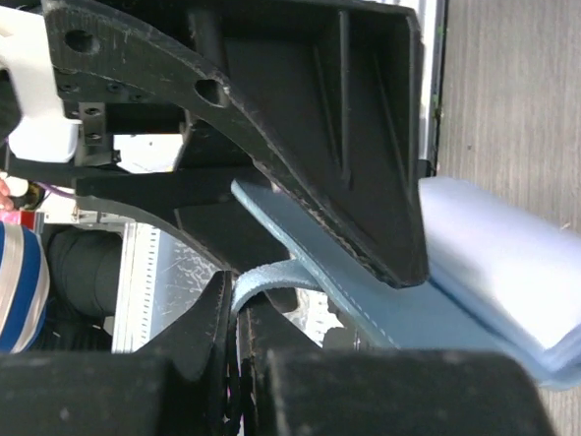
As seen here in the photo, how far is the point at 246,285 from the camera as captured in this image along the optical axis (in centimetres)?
12.1

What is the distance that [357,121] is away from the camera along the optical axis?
0.422ft

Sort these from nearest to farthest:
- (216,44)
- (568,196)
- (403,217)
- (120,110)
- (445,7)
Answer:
1. (216,44)
2. (403,217)
3. (120,110)
4. (568,196)
5. (445,7)

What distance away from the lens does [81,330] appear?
1034mm

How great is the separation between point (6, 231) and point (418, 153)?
1.103m

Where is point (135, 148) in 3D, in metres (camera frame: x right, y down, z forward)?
(-0.150, -0.068, 0.398)

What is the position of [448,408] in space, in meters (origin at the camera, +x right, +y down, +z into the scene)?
(0.012, 0.014, 0.032)

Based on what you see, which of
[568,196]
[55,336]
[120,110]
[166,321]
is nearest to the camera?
[120,110]

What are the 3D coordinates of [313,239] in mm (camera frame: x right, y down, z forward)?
(7, 7, 141)

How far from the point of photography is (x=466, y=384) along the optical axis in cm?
3.4

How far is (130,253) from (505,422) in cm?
82.4

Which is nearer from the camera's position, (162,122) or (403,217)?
(403,217)

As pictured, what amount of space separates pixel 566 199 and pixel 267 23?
346 mm

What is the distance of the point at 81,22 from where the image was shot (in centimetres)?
9.1

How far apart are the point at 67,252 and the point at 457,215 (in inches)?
39.85

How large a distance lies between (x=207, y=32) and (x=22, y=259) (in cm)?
108.0

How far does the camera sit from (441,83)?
1.484 ft

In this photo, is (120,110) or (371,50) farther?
(120,110)

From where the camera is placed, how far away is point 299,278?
0.422ft

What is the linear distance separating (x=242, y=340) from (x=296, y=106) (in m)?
0.068

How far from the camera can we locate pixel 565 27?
38.8cm

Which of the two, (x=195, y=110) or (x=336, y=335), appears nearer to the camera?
(x=195, y=110)

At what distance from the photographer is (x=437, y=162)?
0.443m
